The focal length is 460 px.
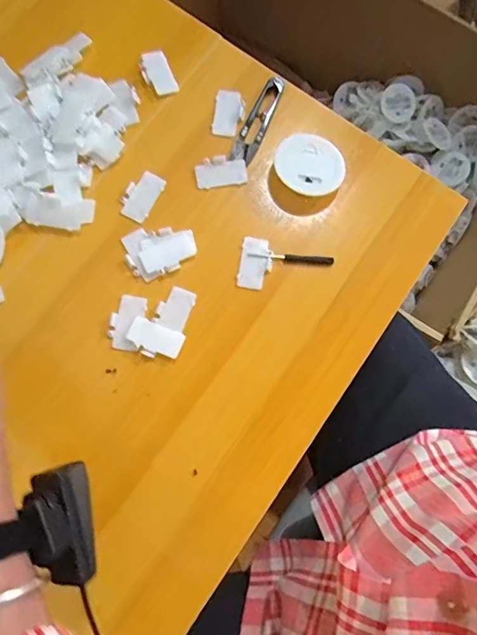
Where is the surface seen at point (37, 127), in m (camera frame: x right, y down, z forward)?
(-0.184, -0.174, 0.417)

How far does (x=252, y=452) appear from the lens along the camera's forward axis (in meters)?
0.410

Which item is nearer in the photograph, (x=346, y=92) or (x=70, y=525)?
(x=70, y=525)

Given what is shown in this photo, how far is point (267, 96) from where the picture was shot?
45.0cm

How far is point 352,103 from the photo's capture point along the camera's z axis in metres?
0.853

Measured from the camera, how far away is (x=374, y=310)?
17.62 inches

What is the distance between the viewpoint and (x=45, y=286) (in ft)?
1.328

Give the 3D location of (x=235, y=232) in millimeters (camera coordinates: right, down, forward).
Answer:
(-3, -78, 422)

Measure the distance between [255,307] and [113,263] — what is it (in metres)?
0.133

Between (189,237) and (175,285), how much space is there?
4.6cm

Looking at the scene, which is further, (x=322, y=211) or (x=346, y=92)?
(x=346, y=92)

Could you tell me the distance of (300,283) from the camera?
423 millimetres

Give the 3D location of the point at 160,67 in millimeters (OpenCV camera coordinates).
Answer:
(-76, -243, 443)

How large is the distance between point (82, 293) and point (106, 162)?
12.4cm

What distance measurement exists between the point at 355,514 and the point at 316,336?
0.155 m

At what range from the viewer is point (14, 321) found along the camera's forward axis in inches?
15.63

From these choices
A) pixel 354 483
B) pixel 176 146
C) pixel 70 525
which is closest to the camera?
pixel 70 525

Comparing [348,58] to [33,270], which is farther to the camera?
[348,58]

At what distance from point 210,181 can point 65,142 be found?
0.441 ft

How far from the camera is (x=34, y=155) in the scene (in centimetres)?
40.9

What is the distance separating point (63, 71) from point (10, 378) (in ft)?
0.950

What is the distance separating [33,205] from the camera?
40.2 cm

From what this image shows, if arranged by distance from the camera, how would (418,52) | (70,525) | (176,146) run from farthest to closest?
(418,52)
(176,146)
(70,525)
